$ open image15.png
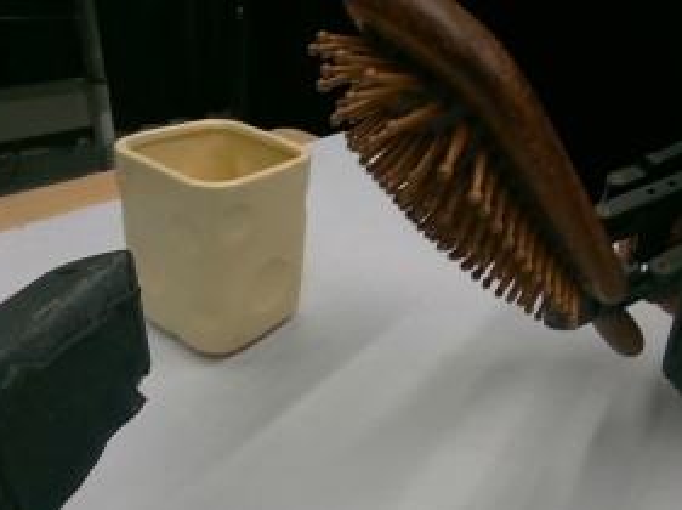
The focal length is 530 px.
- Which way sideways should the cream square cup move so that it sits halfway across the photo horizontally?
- right
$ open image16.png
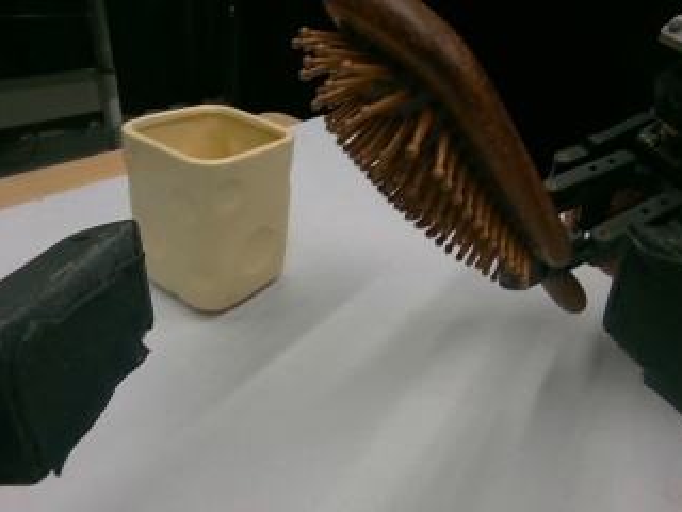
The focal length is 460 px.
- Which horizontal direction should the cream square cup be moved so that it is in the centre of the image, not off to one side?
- right
